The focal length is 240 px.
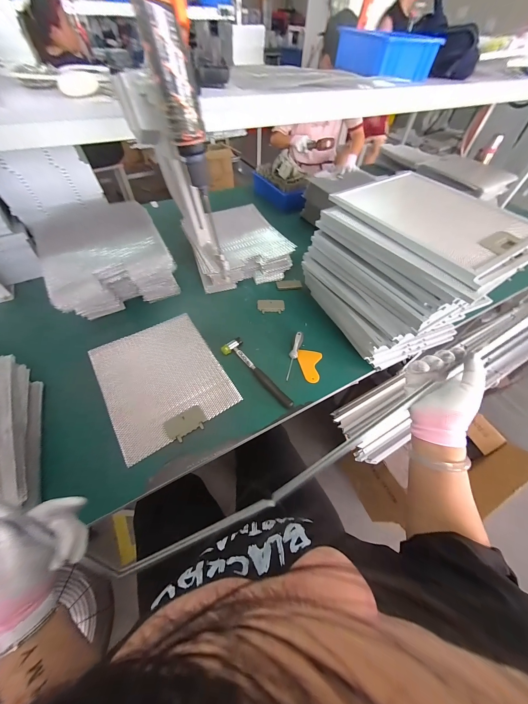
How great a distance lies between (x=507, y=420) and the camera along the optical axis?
121.0cm

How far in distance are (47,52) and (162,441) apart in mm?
2365

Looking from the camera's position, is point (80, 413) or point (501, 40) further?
point (501, 40)

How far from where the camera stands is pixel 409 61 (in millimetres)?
597

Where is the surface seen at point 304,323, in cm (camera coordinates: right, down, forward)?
(12.5, -8.8, 74.3)

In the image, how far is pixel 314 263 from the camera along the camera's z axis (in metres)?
0.655

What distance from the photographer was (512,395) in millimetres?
1216

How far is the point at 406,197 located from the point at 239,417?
2.036ft

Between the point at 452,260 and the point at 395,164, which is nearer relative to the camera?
the point at 452,260

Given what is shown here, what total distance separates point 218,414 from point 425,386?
0.416 m

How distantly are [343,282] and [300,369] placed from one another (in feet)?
0.813

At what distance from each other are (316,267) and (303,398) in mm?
353

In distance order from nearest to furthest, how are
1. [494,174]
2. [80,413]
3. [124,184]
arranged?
[80,413] → [494,174] → [124,184]

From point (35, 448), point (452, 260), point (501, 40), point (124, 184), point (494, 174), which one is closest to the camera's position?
point (452, 260)

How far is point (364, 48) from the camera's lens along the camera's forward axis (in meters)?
0.621

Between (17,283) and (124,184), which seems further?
(124,184)

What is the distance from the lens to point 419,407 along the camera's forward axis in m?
0.370

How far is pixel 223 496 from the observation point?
39.69 inches

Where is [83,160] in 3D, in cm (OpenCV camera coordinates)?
(-54.4, -57.9, 72.8)

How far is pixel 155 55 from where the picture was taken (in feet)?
0.679

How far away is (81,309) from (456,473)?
2.958 feet

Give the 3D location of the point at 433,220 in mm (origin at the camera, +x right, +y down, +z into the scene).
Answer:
(337, -260, 479)

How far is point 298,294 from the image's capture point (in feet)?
2.648
